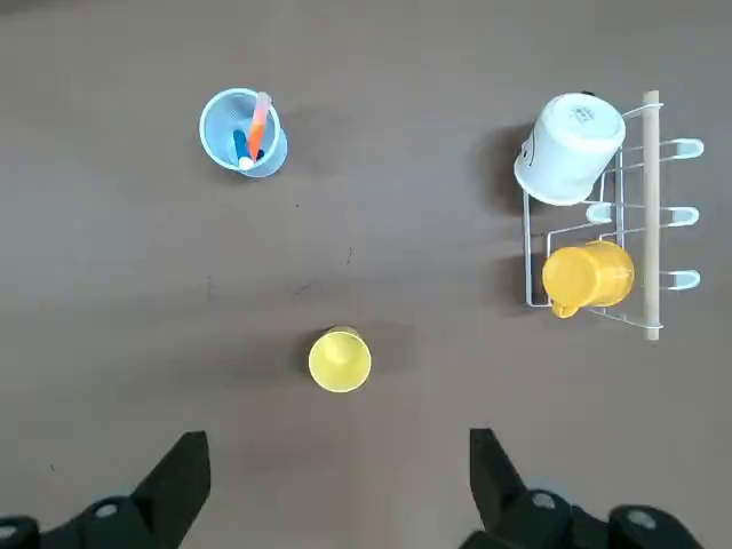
Query: Which has less clearance from the photo's bottom edge, the white mug or the yellow IKEA cup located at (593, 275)?
Result: the yellow IKEA cup
Query: If the gripper was sweeping rightward in the camera view to line up with the yellow IKEA cup and stopped now, which describes its error, overshot or stopped short?
Result: stopped short
Query: Would shoving the white mug rightward bring it closer to the middle of the picture?
Result: no
Query: If the yellow IKEA cup were pushed a little toward the left edge of the frame, would it get farther from the centre?
Result: no
